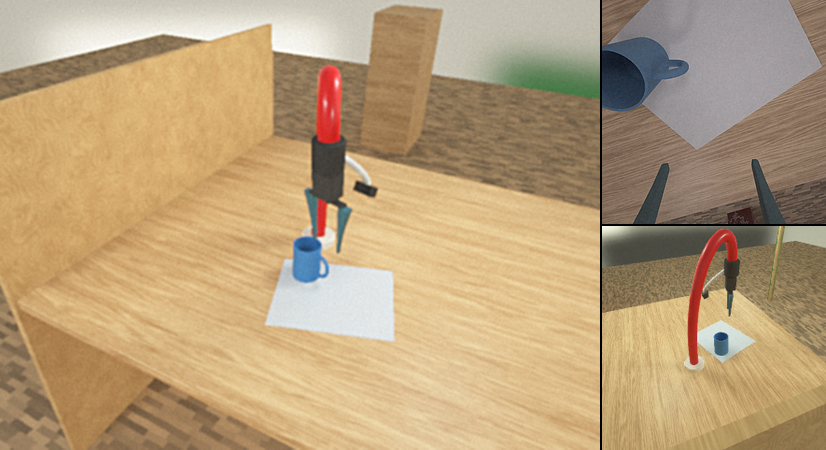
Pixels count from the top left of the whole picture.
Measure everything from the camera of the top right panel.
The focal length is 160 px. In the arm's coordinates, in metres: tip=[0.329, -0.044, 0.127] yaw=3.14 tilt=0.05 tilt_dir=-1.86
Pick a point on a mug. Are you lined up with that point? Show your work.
Mug: at (622, 75)
Where the gripper would land: (711, 85)
Gap right in the image ≈ -0.126 m
Gap up in the image ≈ 0.032 m
Image right, in the arm's axes = (cos(yaw), sin(yaw)) = (cos(3.14), sin(3.14)) = (-1.000, 0.002)
Image up, in the arm's axes = (-sin(yaw), cos(yaw)) = (-0.002, -1.000)
Move = gap right × image right + gap up × image up = -0.126 × (-1.000, 0.002) + 0.032 × (-0.002, -1.000) = (0.126, -0.032) m
New position = tip + move = (0.329, -0.044) + (0.126, -0.032) = (0.455, -0.076) m
Distance to move = √(0.126² + (-0.032)²) = 0.130 m
Lined up (within 0.02 m)? 0.130 ≥ 0.02, so no
